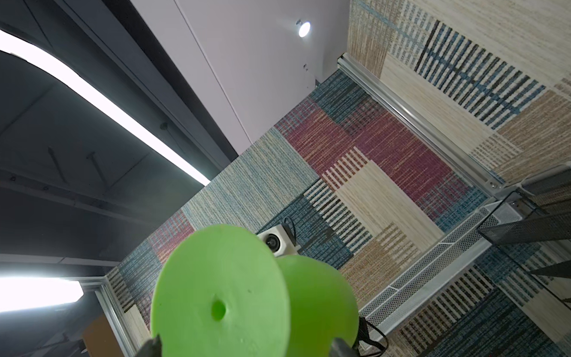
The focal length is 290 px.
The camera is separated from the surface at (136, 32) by 1988 millimeters.
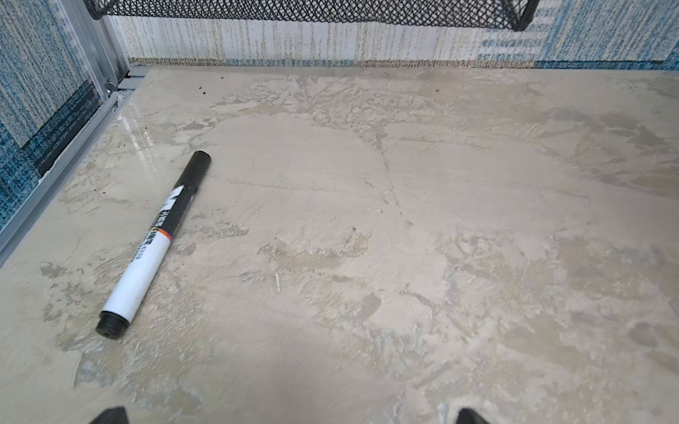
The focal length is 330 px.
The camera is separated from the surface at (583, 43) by 423 millimeters.
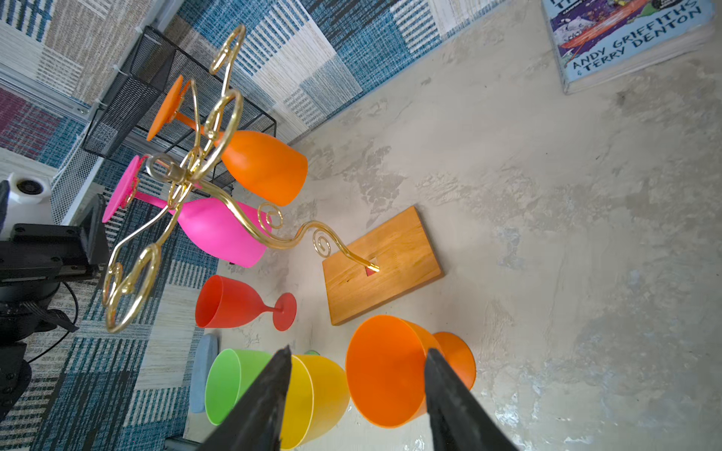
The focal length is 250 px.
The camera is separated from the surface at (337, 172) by 613 millimeters.
